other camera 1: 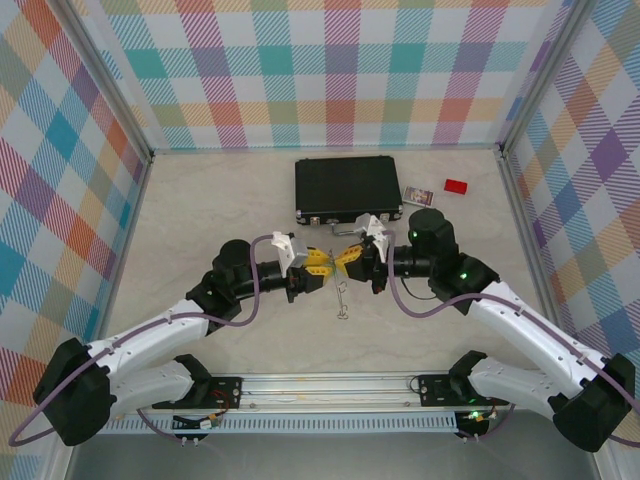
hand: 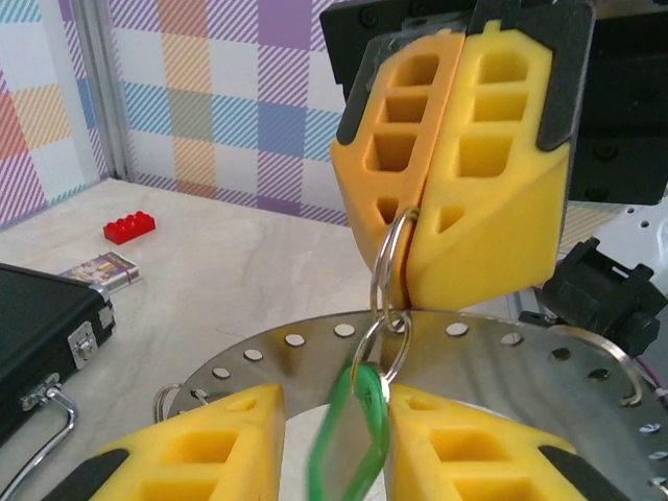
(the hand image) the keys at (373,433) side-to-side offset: 0.009m to the right
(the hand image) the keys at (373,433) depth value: 0.086m
